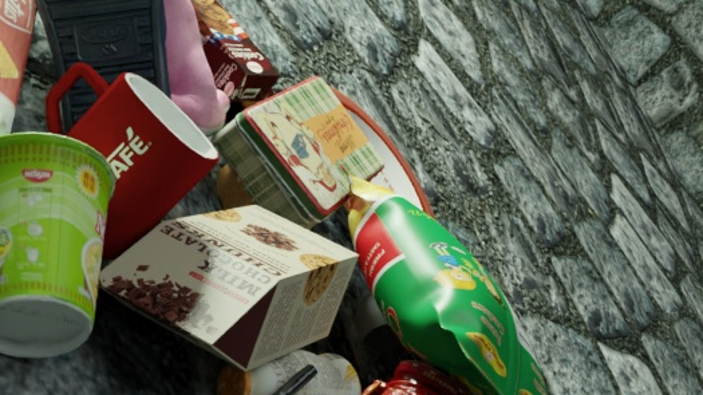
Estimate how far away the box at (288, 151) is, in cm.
109.1
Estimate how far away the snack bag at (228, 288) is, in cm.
85.7
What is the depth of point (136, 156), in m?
0.793
